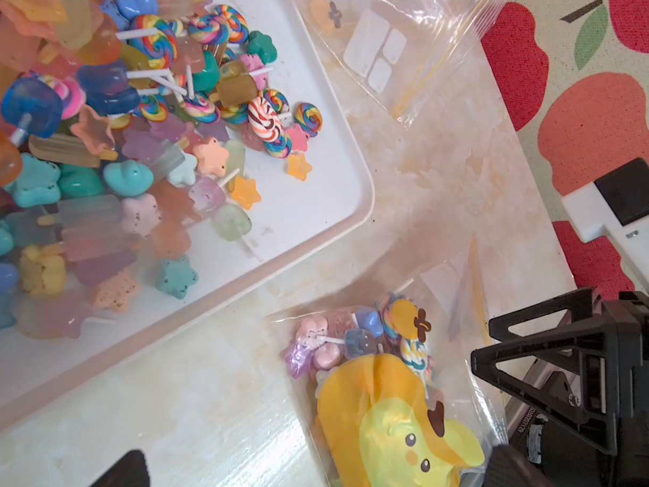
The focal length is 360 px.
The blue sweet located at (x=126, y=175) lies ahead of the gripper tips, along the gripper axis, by 12 cm.
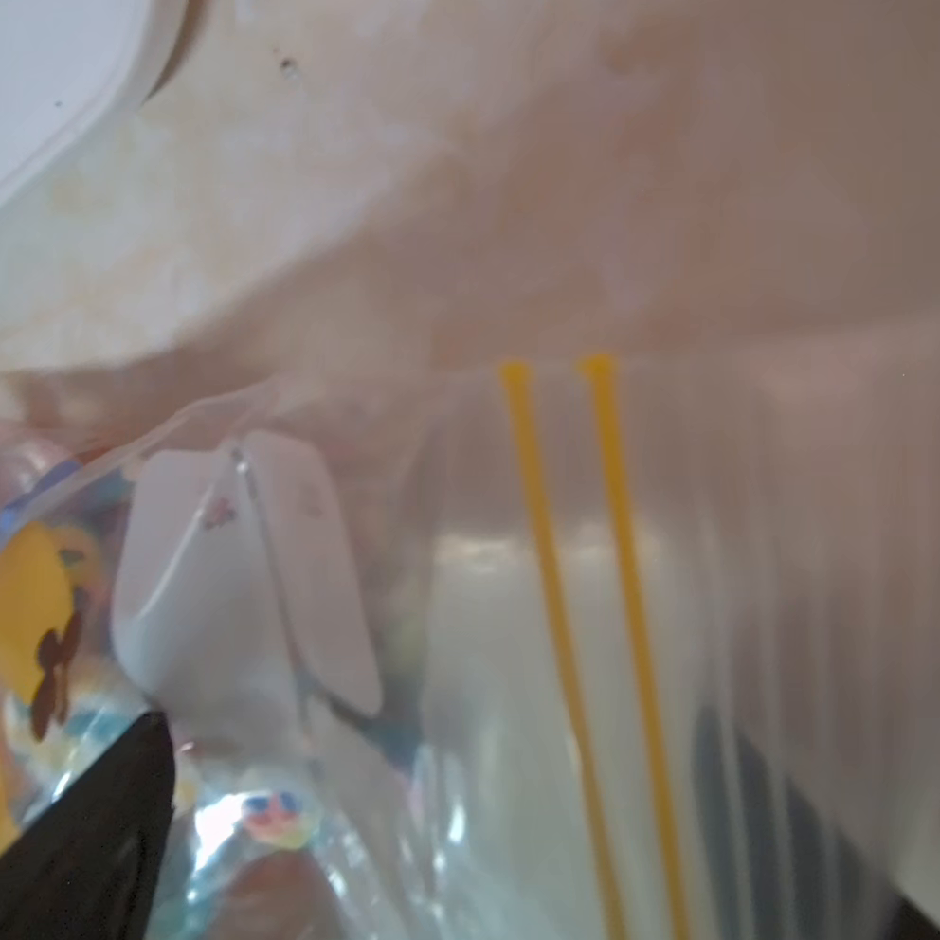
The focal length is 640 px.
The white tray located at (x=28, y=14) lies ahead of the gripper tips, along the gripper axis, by 8 cm.
